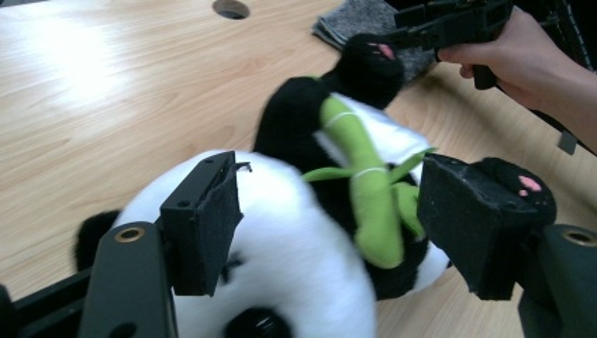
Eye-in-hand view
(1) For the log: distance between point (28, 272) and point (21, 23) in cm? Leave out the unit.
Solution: 25.7
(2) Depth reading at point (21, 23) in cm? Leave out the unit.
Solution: 29.7
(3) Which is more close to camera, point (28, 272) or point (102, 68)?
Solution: point (28, 272)
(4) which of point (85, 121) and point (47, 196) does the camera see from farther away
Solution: point (85, 121)
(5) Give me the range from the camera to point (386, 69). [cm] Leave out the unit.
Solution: 20.7
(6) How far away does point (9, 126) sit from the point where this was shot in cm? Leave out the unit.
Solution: 23.4
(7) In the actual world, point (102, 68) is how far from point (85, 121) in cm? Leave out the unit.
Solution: 6.9
